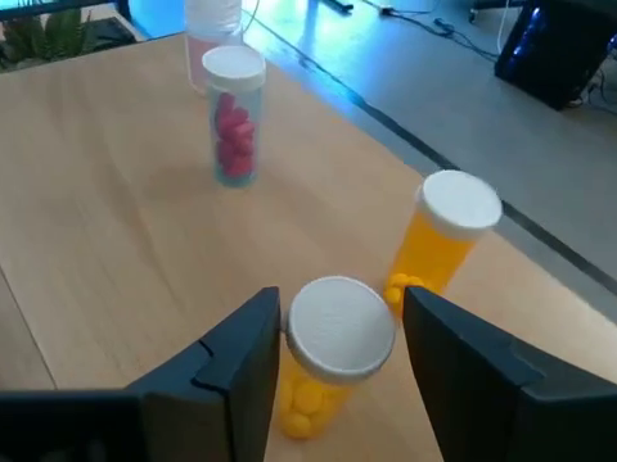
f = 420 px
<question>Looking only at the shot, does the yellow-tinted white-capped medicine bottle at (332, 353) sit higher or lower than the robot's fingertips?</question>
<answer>Lower.</answer>
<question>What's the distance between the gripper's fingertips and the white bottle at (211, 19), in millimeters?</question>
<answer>189 mm.</answer>
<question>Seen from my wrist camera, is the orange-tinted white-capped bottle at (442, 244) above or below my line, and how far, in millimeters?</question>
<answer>4 mm up.</answer>
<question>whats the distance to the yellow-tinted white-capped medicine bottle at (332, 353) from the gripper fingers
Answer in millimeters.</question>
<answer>19 mm.</answer>
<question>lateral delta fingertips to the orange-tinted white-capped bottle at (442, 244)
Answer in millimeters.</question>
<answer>33 mm right.</answer>
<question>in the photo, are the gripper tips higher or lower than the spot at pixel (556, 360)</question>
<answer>Higher.</answer>
